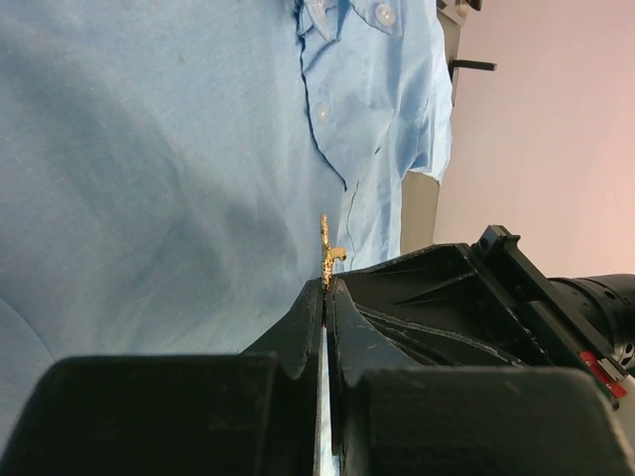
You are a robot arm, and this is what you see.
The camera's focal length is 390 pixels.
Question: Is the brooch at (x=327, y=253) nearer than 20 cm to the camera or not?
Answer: Yes

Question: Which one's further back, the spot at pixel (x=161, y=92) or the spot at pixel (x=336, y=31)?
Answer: The spot at pixel (x=336, y=31)

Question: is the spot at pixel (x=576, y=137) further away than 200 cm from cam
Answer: No

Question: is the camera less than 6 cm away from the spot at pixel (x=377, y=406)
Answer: Yes

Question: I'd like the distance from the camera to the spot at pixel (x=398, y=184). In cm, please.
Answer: 44.8 cm

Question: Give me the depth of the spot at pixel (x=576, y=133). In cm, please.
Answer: 73.4 cm

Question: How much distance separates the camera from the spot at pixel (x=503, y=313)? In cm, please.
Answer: 18.3 cm

